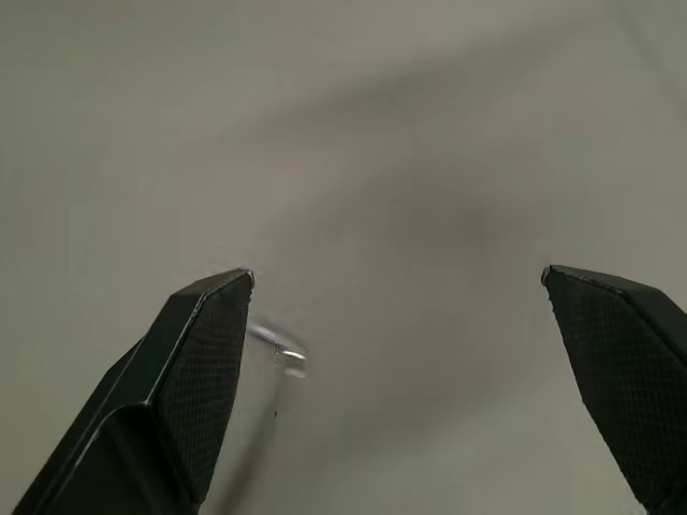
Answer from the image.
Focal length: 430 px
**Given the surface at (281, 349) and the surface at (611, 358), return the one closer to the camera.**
the surface at (611, 358)

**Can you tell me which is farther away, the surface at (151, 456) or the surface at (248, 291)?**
the surface at (248, 291)

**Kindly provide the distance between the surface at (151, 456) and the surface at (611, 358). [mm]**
78 millimetres

